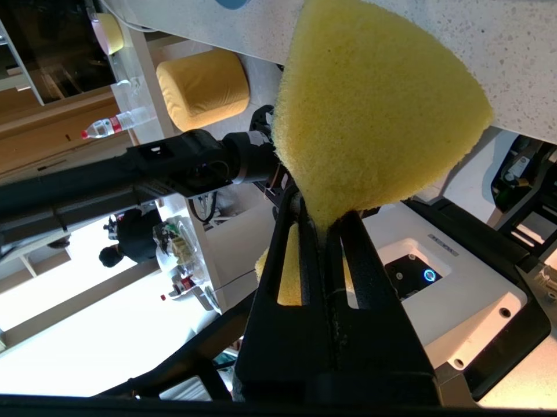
Measured from the camera, the farther of point [396, 271] and point [140, 299] is point [140, 299].
Between point [522, 47] and point [76, 341], the one that comes first in depth is point [522, 47].
The 3D distance between point [425, 332] and point [396, 271] comes to 0.20 m.
Checking point [42, 361] against point [425, 332], the one with less depth is point [425, 332].
From the look of it, point [198, 106] is 2.22 m from the camera.
